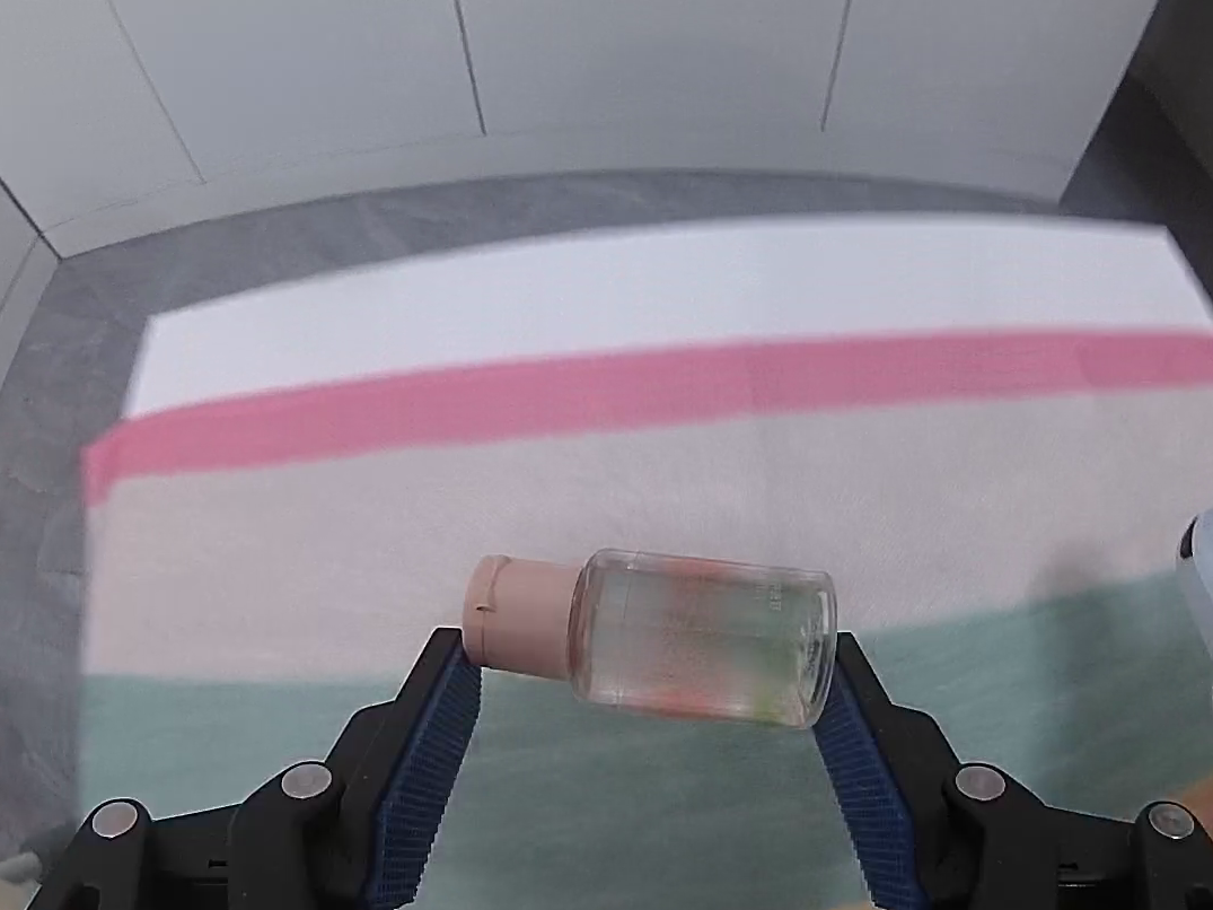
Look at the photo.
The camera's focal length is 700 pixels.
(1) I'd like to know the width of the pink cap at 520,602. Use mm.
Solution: Approximately 18 mm.
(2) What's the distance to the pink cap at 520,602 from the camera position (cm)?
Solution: Approximately 11.5 cm.
